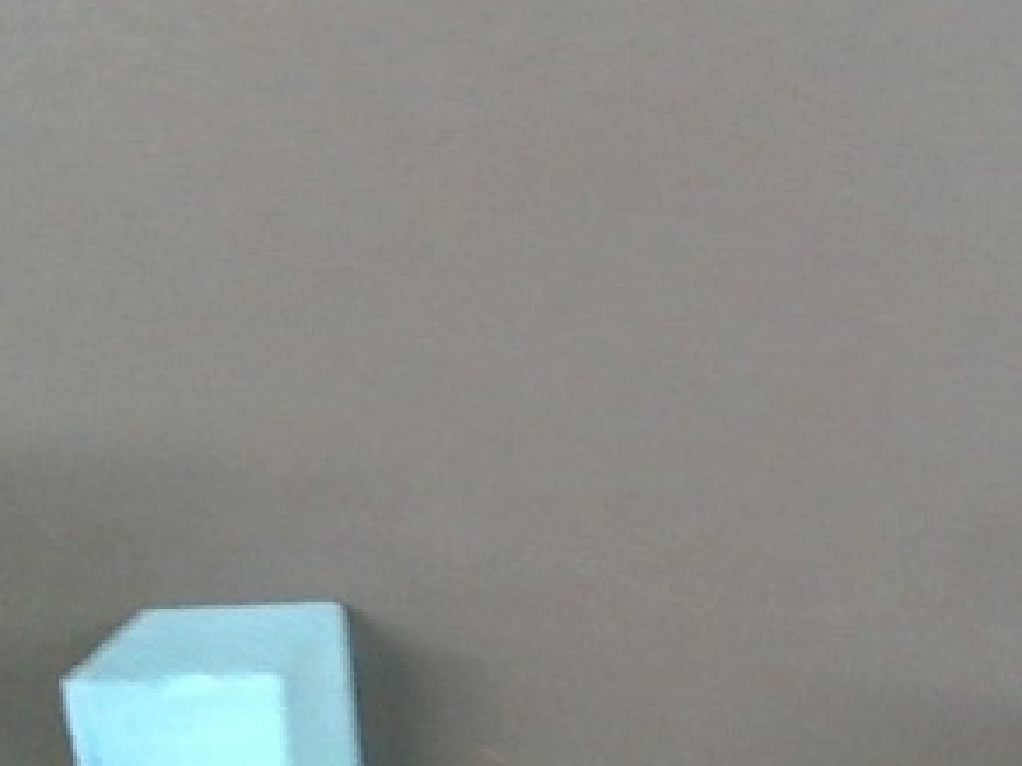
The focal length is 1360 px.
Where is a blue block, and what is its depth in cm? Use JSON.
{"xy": [215, 750], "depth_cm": 33.7}
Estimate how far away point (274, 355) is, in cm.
38.1
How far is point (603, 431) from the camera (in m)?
0.38
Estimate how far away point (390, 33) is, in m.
0.37
